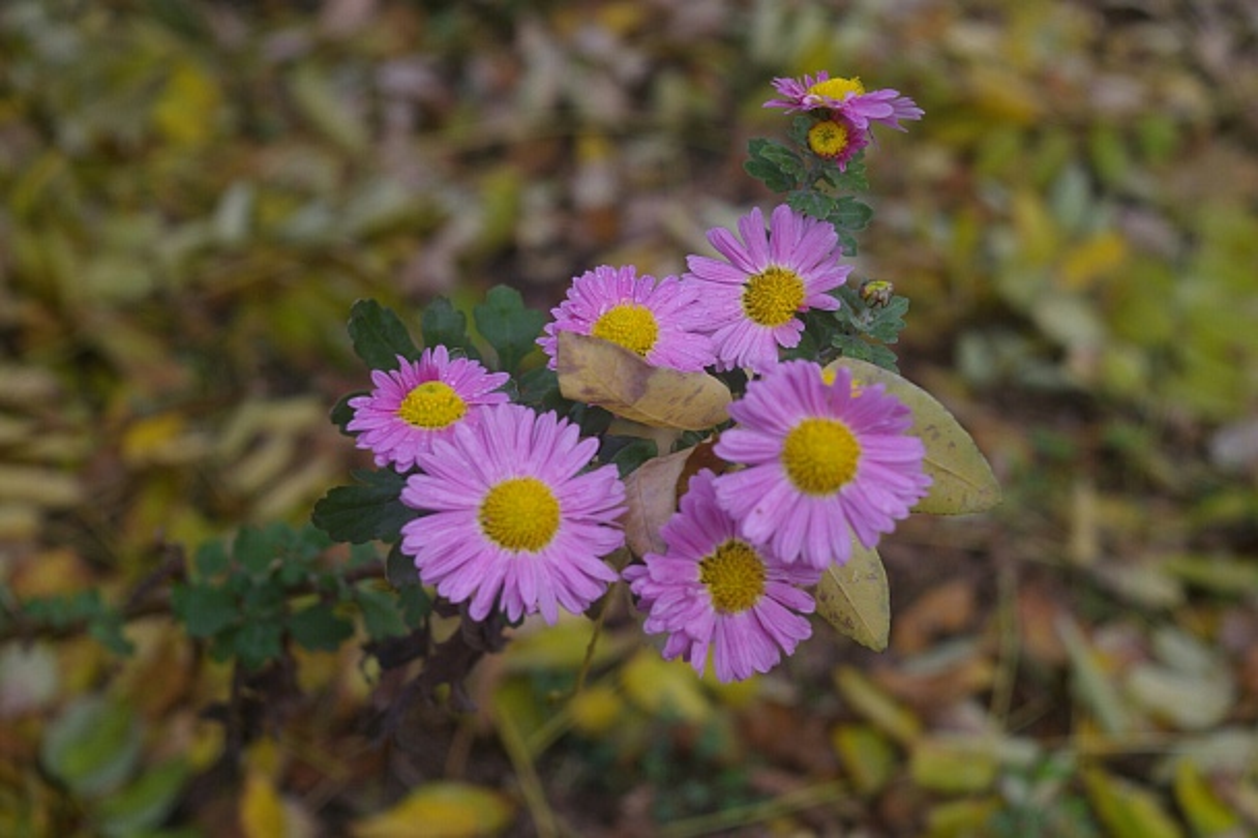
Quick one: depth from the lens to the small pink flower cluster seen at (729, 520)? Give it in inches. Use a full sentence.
The distance between the lens and the small pink flower cluster seen at (729, 520) is 15.0 inches.

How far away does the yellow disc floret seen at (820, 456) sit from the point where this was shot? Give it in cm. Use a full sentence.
In this image, the depth of the yellow disc floret seen at (820, 456) is roughly 36.3 centimetres.

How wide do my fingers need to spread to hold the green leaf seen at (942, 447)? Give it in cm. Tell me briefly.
The green leaf seen at (942, 447) is roughly 2.0 centimetres across.

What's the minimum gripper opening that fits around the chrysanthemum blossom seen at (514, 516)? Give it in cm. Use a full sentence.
Side to side, the width of the chrysanthemum blossom seen at (514, 516) is about 4.5 centimetres.

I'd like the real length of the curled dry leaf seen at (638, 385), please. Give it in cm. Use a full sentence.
The longest visible dimension of the curled dry leaf seen at (638, 385) is 3.7 centimetres.

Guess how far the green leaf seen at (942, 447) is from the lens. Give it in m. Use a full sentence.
The green leaf seen at (942, 447) sits 0.386 metres from the camera.

